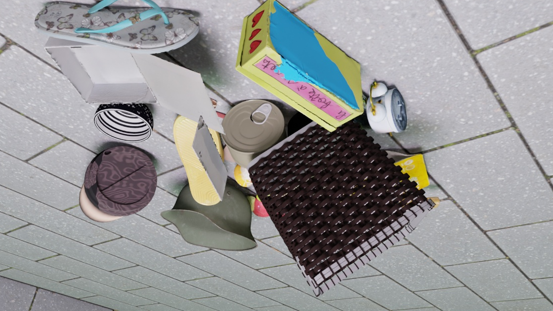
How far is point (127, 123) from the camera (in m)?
0.927
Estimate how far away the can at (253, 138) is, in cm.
92.5
